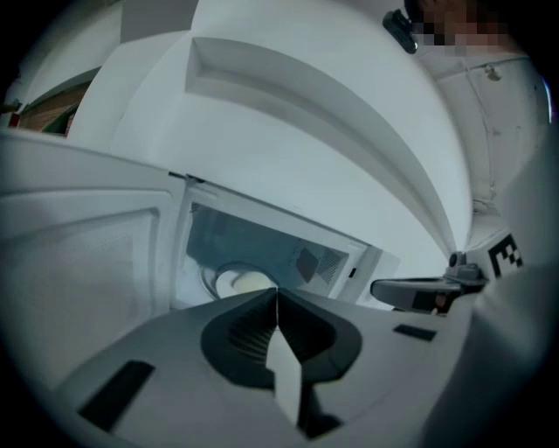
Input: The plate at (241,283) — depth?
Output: 26.4 cm
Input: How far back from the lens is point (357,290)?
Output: 22.5 cm
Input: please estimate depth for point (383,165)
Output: 54.5 cm
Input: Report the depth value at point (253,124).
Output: 40.0 cm
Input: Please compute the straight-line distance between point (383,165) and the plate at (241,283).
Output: 80.5 cm
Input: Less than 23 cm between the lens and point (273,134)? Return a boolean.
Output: false
